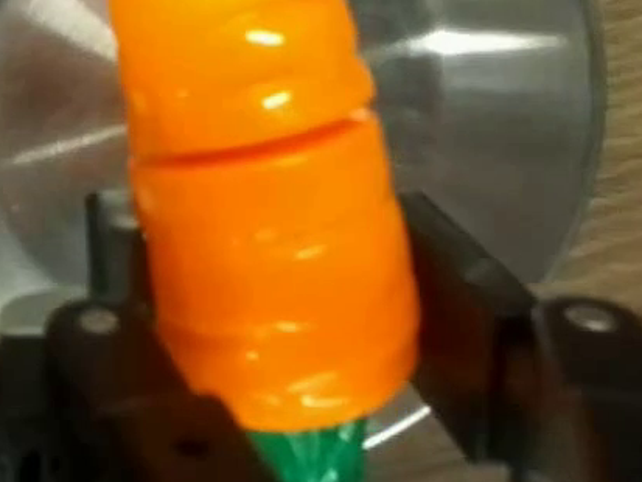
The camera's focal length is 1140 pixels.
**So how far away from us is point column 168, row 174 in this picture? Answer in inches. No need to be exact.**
About 6 inches from the camera.

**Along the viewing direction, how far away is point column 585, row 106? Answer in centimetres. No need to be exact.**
The camera is 24 centimetres from point column 585, row 106.

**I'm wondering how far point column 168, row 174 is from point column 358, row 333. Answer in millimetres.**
Best guess: 30 millimetres.

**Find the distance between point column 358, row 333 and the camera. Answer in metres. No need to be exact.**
It's about 0.15 metres away.

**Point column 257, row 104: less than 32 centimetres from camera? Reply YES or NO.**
YES

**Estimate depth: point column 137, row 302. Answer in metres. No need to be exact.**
Around 0.14 metres.

